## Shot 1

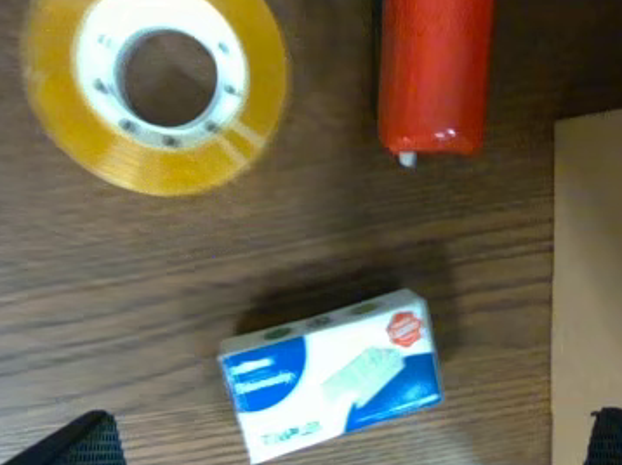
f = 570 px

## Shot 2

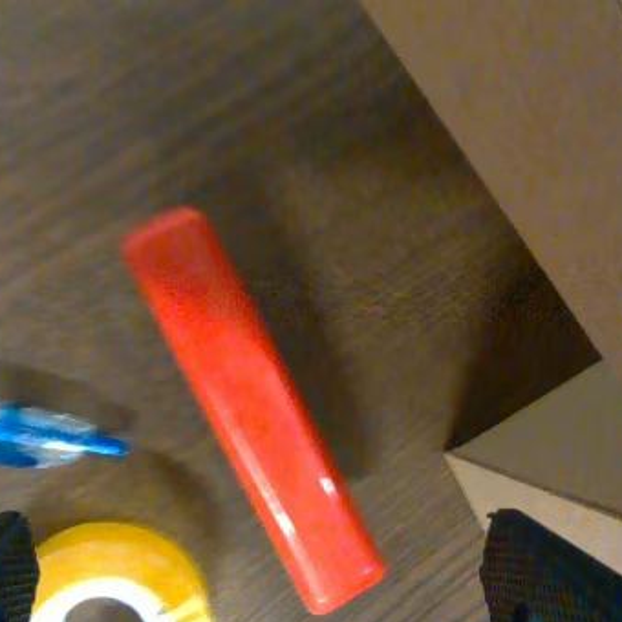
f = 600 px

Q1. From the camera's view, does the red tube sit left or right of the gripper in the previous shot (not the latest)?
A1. right

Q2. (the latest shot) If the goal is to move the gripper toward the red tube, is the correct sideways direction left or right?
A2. left

